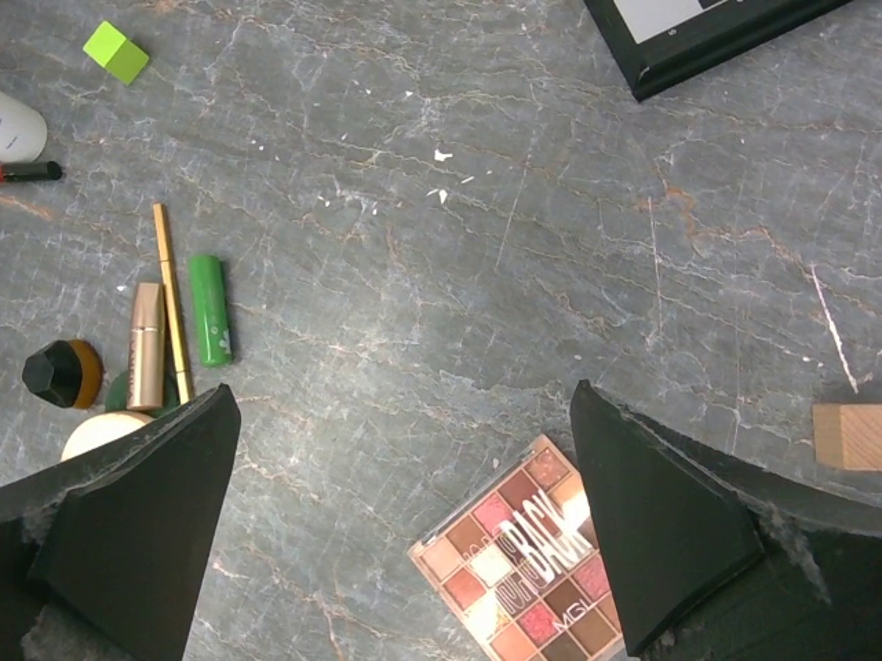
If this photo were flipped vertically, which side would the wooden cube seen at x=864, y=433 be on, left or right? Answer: right
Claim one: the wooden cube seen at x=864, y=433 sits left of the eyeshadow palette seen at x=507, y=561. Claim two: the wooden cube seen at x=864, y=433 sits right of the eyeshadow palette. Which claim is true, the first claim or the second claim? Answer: the second claim
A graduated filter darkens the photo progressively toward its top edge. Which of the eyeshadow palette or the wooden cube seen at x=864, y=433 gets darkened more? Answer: the wooden cube
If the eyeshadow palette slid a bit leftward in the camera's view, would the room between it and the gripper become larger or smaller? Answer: smaller
